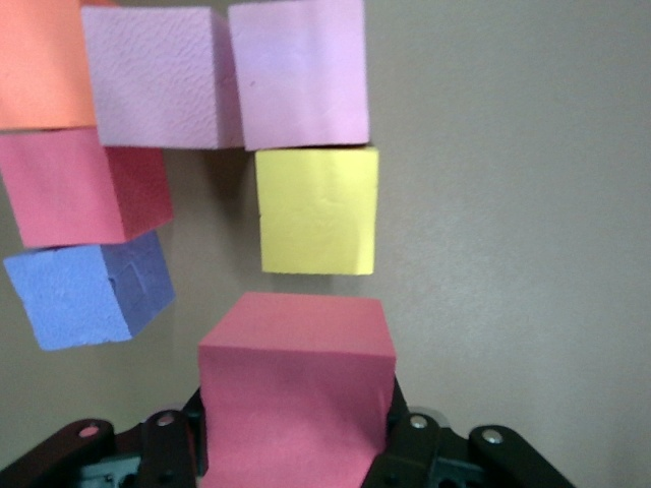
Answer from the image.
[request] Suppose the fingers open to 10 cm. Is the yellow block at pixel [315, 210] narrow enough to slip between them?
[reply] Yes.
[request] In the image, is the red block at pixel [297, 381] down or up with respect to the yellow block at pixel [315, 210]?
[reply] Down.
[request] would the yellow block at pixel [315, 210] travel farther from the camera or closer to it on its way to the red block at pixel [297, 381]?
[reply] Closer.
